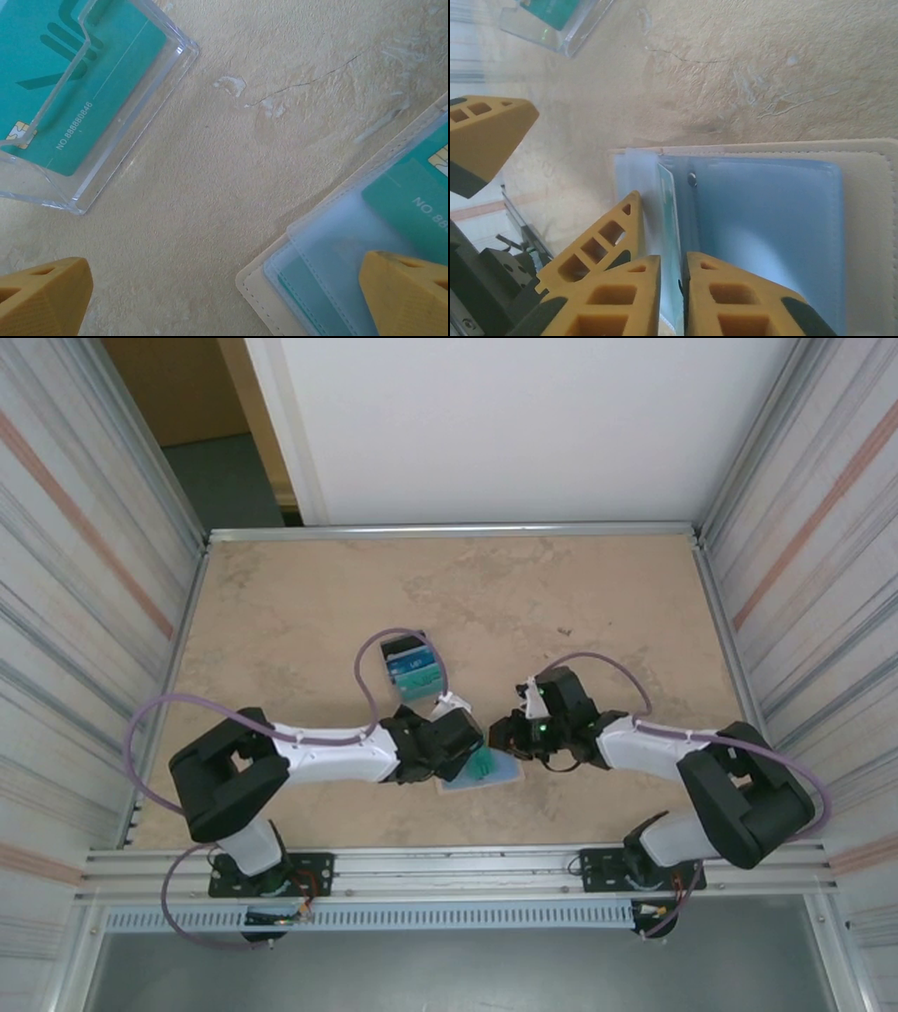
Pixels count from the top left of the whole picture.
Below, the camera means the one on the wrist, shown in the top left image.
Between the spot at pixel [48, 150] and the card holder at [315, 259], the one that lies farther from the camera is the spot at pixel [48, 150].
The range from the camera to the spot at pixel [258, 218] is 0.12 m.
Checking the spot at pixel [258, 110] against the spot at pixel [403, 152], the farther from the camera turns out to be the spot at pixel [258, 110].
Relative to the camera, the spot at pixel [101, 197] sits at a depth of 0.14 m.
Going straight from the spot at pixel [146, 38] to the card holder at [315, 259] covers 0.12 m.
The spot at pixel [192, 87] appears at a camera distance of 0.13 m.
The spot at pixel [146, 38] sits 0.12 m from the camera.
